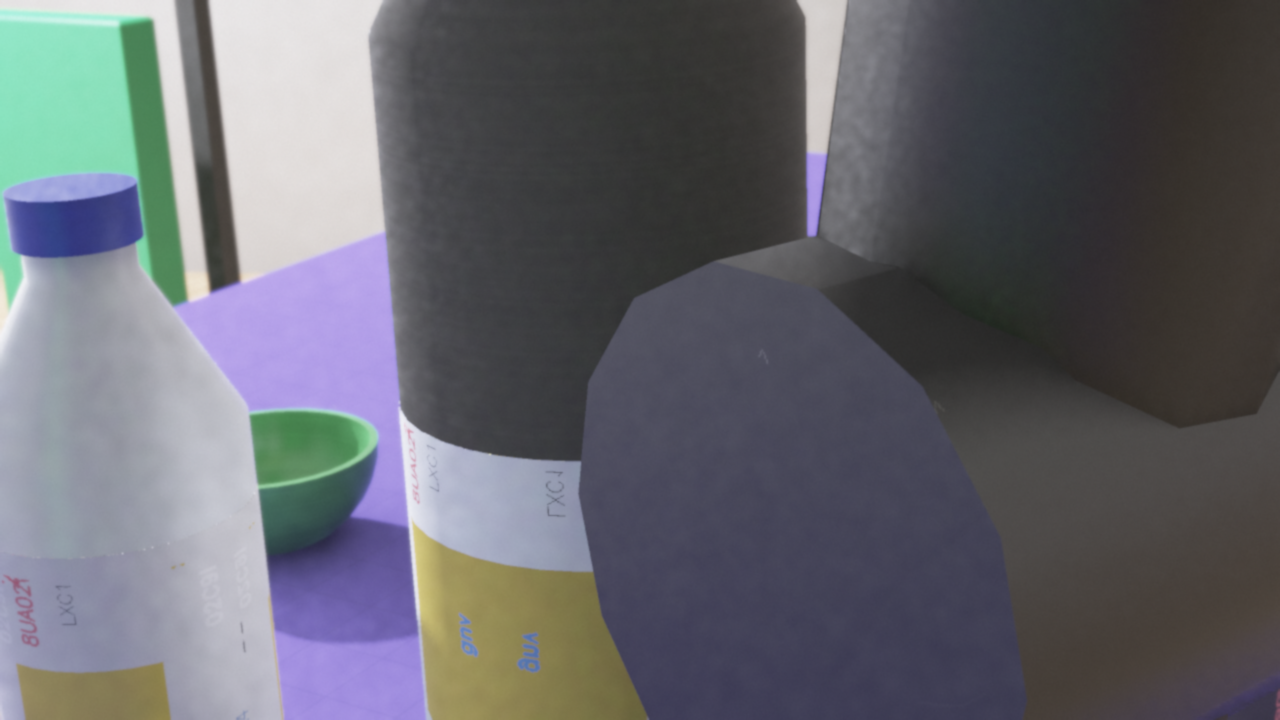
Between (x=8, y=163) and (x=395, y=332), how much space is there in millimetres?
2073

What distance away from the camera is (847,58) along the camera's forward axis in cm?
25.5

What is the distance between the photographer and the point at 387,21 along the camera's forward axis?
339mm

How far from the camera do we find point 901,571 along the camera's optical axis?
0.788 feet

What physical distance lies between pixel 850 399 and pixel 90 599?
0.758 feet

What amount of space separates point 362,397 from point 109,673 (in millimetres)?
445

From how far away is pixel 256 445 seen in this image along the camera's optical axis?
726mm

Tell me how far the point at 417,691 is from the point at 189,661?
16.5 centimetres

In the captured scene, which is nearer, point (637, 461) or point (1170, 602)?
point (1170, 602)

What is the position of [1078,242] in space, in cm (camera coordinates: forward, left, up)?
(23.5, -5.8, 1.6)

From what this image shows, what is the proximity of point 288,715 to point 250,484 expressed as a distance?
0.515 feet

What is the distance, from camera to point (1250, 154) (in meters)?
0.230

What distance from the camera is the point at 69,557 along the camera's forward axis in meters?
0.402

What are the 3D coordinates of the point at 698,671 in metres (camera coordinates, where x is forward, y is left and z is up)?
(0.284, -0.009, -0.050)

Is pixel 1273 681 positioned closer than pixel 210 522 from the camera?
Yes

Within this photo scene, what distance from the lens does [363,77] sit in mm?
3442

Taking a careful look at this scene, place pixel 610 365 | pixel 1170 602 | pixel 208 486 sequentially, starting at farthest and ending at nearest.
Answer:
1. pixel 208 486
2. pixel 610 365
3. pixel 1170 602

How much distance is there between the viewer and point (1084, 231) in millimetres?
234

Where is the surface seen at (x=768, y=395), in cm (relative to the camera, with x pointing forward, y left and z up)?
(25.4, -1.8, -0.5)

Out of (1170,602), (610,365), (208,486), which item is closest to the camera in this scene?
(1170,602)

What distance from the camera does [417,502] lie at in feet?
1.212

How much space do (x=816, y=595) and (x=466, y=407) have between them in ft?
0.362
